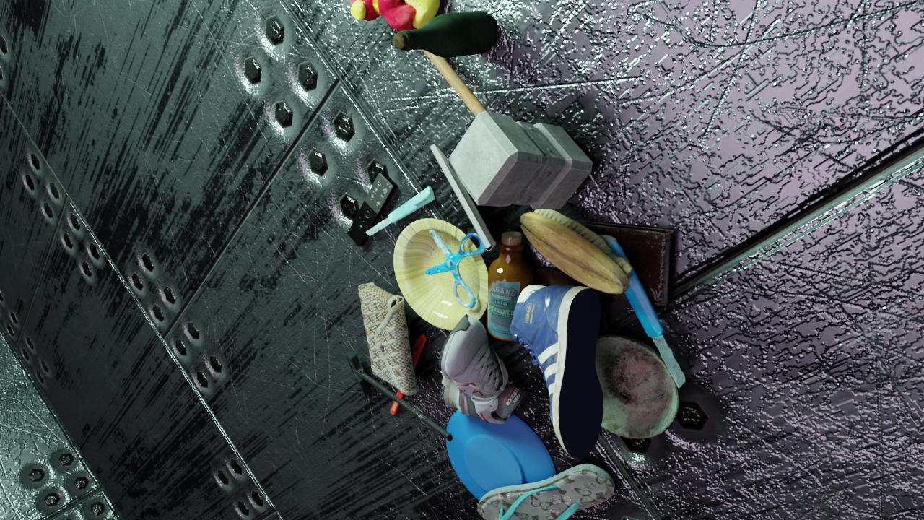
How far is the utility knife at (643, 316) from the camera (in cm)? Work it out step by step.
Edge pixels: (606, 235), (681, 386)
True size across the line of sight ≈ 21.7 cm
Size in pixels = √((681 - 606)² + (386 - 235)²) = 169 px
Focal length ≈ 660 px
Distance from the camera = focal length · true size / size in pixels = 660 · 21.7 / 169 = 84.7 cm
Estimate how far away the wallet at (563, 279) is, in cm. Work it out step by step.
Edge pixels: (536, 266), (611, 324)
True size across the line of sight ≈ 13.3 cm
Size in pixels = √((611 - 536)² + (324 - 266)²) = 95 px
Distance from the camera = focal length · true size / size in pixels = 660 · 13.3 / 95 = 92.4 cm
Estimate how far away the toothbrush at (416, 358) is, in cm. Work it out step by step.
Edge pixels: (424, 334), (390, 414)
True size across the line of sight ≈ 15.8 cm
Size in pixels = √((424 - 390)² + (414 - 334)²) = 87 px
Distance from the camera = focal length · true size / size in pixels = 660 · 15.8 / 87 = 119.9 cm
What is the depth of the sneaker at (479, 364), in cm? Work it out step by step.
Edge pixels: (451, 331), (503, 422)
True size across the line of sight ≈ 16.3 cm
Size in pixels = √((503 - 451)² + (422 - 331)²) = 105 px
Distance from the camera = focal length · true size / size in pixels = 660 · 16.3 / 105 = 102.5 cm
